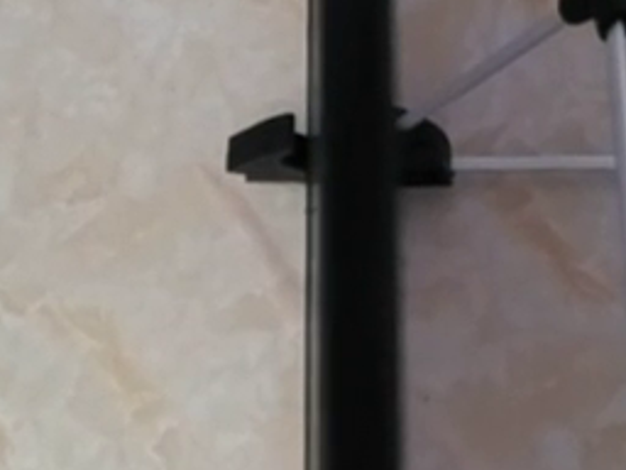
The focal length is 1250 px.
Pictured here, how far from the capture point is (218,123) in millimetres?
443

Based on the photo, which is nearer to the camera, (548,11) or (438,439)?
(438,439)

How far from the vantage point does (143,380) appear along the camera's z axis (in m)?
0.414

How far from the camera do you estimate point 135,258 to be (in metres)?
0.429

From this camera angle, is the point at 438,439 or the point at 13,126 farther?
the point at 13,126

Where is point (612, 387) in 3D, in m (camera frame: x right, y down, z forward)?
(0.095, 0.049, 0.390)

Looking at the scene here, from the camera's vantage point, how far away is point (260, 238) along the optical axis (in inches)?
16.76

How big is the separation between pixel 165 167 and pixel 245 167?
36 millimetres

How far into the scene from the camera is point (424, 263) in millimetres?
413

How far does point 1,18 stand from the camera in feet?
1.552

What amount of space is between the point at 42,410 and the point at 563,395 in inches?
6.77

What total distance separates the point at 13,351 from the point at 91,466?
0.050m

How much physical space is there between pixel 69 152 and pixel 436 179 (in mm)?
134

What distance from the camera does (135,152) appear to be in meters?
0.444

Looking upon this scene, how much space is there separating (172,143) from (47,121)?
50mm

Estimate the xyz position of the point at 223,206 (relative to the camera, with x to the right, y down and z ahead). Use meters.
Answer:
(-0.031, -0.010, 0.431)

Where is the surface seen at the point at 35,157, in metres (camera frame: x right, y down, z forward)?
(-0.101, -0.028, 0.449)

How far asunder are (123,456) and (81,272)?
67 millimetres

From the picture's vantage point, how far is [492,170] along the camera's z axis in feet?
1.380

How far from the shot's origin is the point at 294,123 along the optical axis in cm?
40.9

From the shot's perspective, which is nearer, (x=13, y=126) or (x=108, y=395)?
(x=108, y=395)
